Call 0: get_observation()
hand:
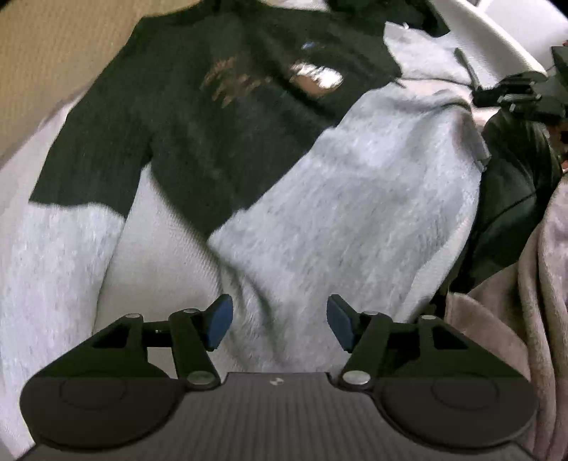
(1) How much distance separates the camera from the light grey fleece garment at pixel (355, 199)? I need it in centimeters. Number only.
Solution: 25.9
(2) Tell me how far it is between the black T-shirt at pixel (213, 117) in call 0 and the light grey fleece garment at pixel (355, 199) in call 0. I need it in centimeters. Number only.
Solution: 18.7
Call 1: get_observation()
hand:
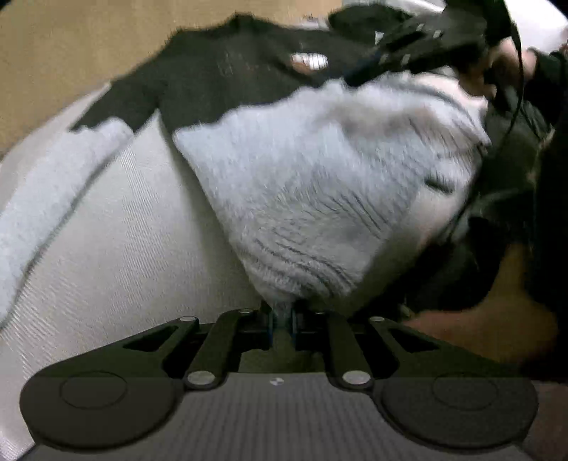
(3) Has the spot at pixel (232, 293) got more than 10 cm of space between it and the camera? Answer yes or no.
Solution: Yes.
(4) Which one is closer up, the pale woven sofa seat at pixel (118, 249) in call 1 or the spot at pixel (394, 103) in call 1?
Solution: pale woven sofa seat at pixel (118, 249) in call 1
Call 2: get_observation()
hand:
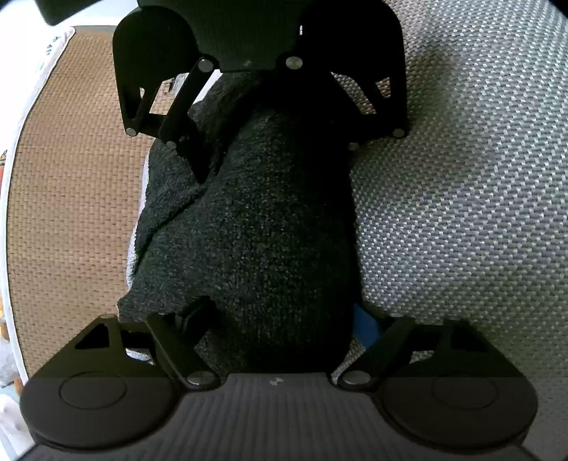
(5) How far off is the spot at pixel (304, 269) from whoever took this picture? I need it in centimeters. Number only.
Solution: 12.4
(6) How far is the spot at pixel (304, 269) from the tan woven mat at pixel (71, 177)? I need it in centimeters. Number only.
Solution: 45.4
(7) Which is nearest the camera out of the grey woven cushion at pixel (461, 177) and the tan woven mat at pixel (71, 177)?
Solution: grey woven cushion
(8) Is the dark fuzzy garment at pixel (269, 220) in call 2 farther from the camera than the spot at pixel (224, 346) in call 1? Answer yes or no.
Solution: Yes.
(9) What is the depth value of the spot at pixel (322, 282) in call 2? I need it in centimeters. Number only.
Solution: 12.6
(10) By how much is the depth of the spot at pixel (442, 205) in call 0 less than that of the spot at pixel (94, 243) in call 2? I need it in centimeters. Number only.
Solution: 10.8
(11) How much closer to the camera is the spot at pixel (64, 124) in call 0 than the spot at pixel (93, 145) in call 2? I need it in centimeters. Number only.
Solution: 10.3
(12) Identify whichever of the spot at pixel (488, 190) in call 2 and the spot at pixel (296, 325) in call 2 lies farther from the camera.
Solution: spot at pixel (296, 325) in call 2
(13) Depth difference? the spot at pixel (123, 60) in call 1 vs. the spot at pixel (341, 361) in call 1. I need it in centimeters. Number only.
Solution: 28.5
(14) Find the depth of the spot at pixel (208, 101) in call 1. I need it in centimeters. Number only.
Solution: 30.1
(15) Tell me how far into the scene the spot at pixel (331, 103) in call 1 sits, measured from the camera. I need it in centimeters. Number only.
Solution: 29.8
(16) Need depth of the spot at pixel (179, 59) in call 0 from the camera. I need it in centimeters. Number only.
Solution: 30.4
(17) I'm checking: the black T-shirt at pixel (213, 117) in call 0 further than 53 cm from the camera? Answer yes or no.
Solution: No.
